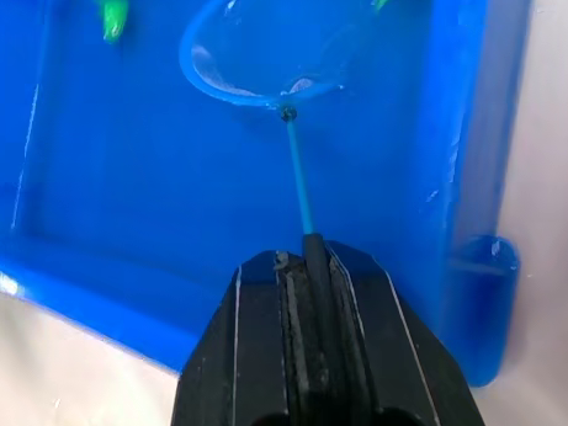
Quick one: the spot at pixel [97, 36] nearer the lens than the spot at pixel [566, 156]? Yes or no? no
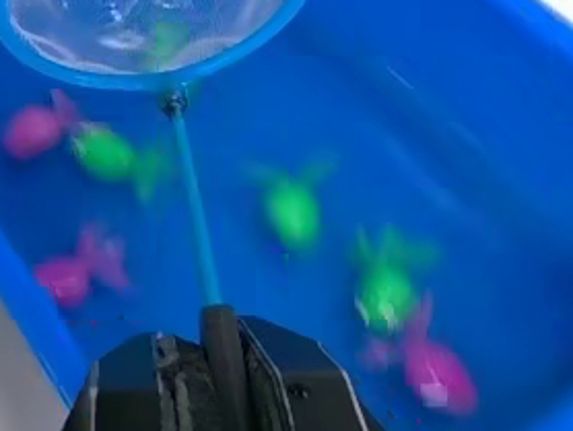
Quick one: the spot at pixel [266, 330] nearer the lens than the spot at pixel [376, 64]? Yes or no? yes
